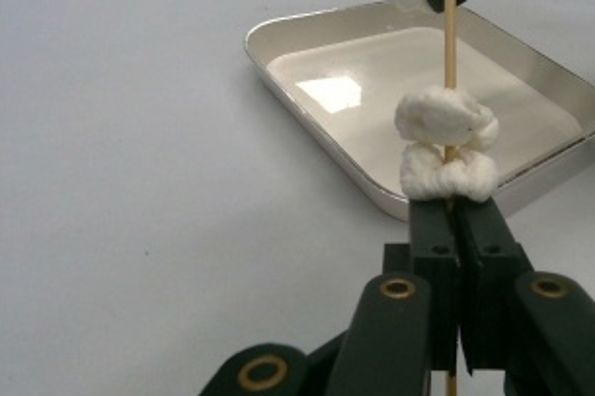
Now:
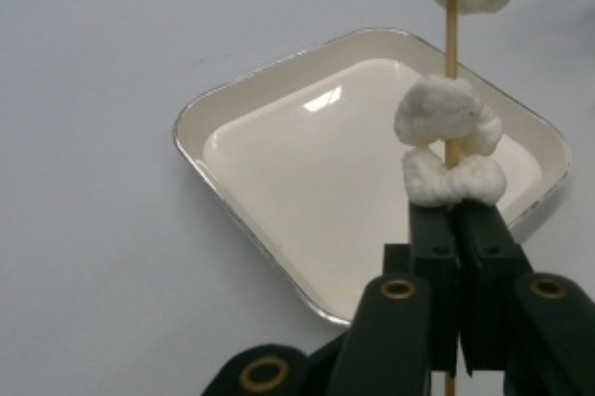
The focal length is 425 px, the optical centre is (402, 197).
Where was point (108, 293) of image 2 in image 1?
[167, 166]
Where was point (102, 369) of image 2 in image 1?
[158, 224]
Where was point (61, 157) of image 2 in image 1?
[130, 60]
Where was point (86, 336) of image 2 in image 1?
[145, 196]
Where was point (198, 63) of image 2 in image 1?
[260, 10]
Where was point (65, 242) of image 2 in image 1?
[129, 123]
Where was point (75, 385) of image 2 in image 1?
[131, 232]
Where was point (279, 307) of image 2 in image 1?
[331, 199]
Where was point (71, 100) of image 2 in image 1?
[142, 21]
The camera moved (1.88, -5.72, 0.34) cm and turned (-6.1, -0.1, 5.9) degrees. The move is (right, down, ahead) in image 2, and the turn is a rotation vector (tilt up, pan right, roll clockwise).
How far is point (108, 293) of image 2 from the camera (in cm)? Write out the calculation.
Same point in image 1: (167, 166)
Lens distortion: small
Corrected for the turn = (167, 166) rotated by (6.1, 0.1, -5.9) degrees = (161, 145)
Shift in y = 145 - 293 = -148 px
Pixels from centre = 145 - 197 = -52 px
Depth = (focal length · move down - pixels from centre · move ahead) / shift = (425 · (-5.72) - (-52) · 0.34) / (-148) = (-2431 - (-17.68)) / (-148) = -2413.32 / (-148) = 16.3 cm
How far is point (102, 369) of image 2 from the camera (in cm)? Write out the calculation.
Same point in image 1: (158, 224)
Lens distortion: small
Corrected for the turn = (158, 224) rotated by (6.1, 0.1, -5.9) degrees = (162, 204)
Shift in y = 204 - 369 = -165 px
Pixels from centre = 204 - 197 = 7 px
Depth = (focal length · move down - pixels from centre · move ahead) / shift = (425 · (-5.72) - 7 · 0.34) / (-165) = (-2431 - 2.38) / (-165) = -2433.38 / (-165) = 14.7 cm
